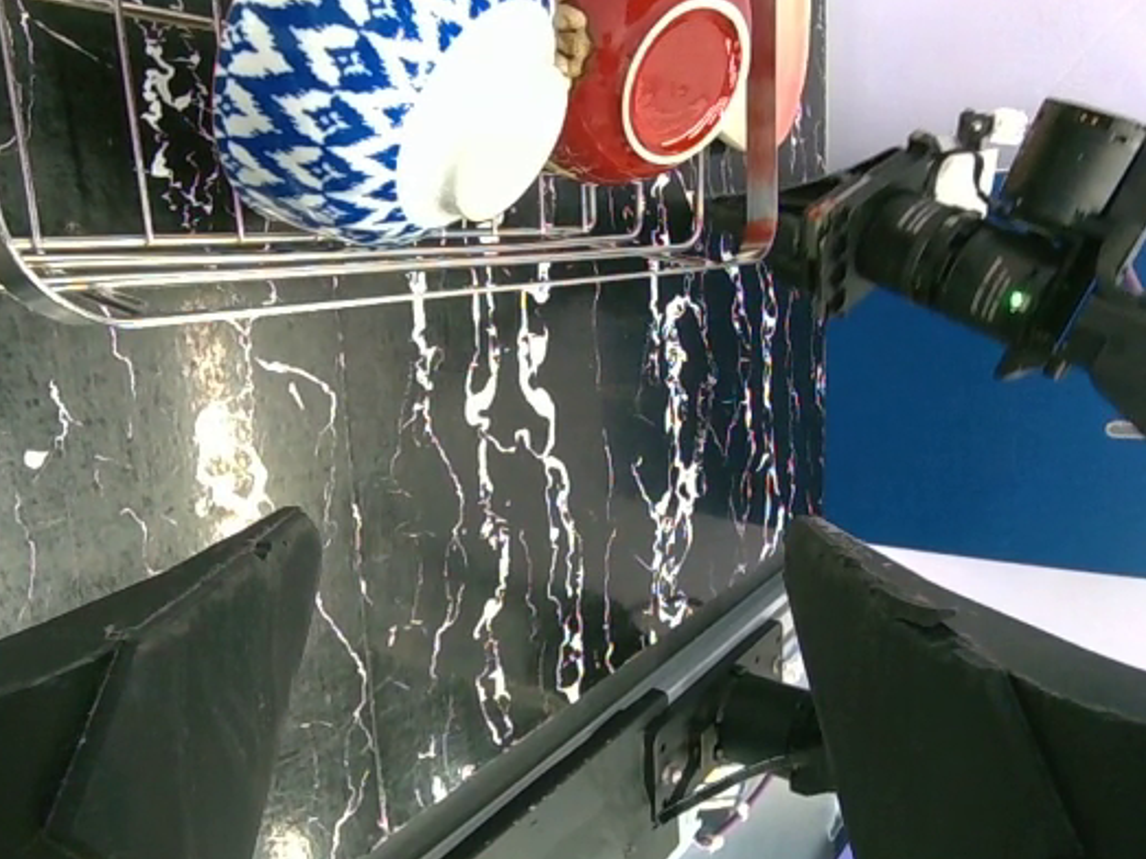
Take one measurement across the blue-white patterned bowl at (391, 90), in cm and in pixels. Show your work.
True size ≈ 8.8 cm
Edge pixels: (218, 66), (553, 66)
Apparent size = 553 − 218 = 335 px
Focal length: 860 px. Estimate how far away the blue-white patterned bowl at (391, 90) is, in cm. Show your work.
Depth = focal length × true size ÷ apparent size = 860 × 8.8 ÷ 335 = 22.6 cm
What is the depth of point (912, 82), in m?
0.74
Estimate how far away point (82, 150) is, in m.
0.25
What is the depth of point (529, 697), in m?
0.44
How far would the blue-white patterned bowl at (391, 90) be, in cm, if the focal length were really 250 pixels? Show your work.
Depth = focal length × true size ÷ apparent size = 250 × 8.8 ÷ 335 = 6.6 cm
